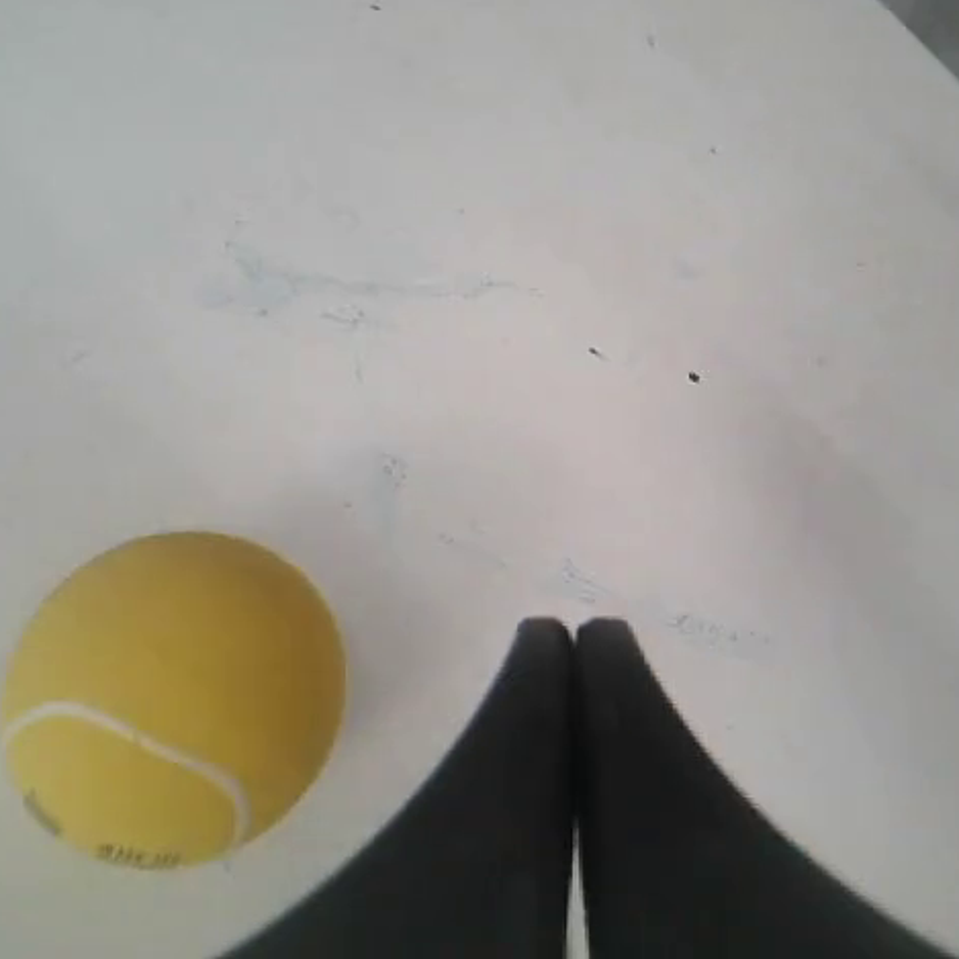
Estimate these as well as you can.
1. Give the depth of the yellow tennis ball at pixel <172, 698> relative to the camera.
157mm
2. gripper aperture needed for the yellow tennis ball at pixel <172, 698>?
54mm
